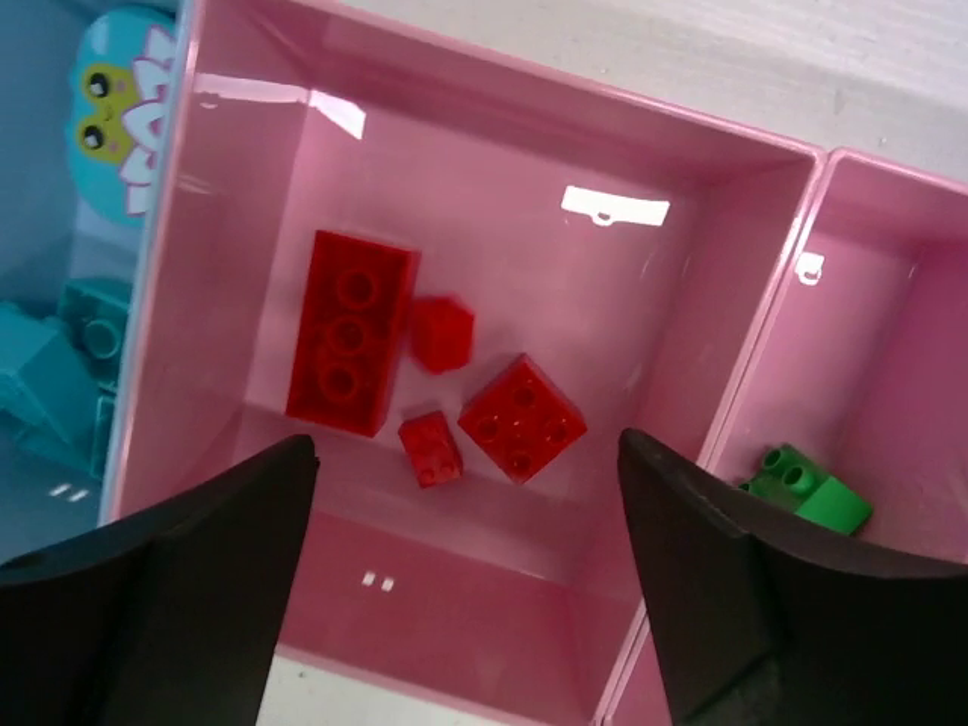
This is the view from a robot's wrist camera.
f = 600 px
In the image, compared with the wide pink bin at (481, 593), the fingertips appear higher.
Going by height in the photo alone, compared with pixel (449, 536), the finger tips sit higher.
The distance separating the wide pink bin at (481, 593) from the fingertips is 3.5 in.
